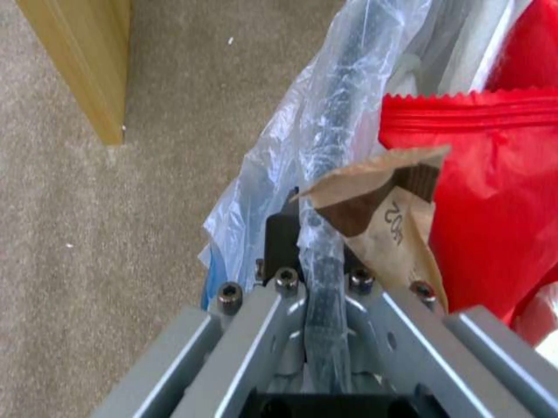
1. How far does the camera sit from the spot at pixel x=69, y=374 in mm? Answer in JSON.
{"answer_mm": 312}
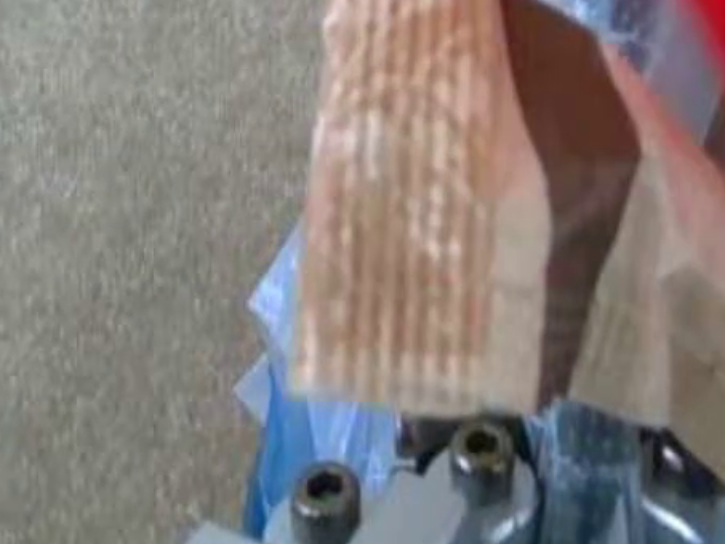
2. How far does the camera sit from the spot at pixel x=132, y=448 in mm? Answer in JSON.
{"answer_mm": 367}
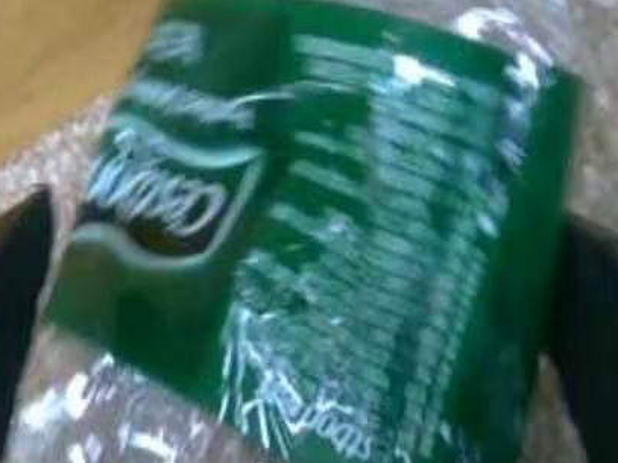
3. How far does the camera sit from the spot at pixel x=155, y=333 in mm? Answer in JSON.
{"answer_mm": 102}
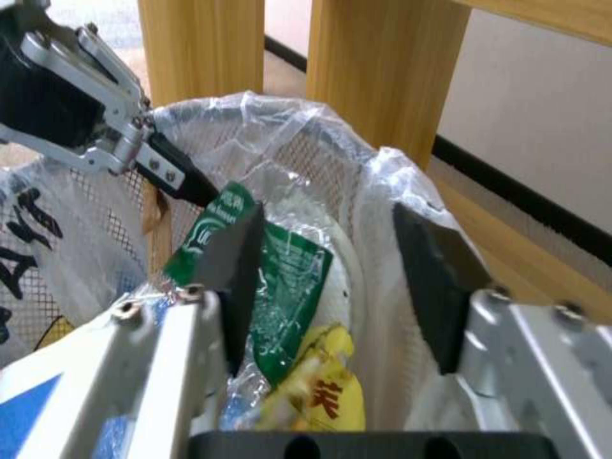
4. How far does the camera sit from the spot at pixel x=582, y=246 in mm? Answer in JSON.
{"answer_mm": 732}
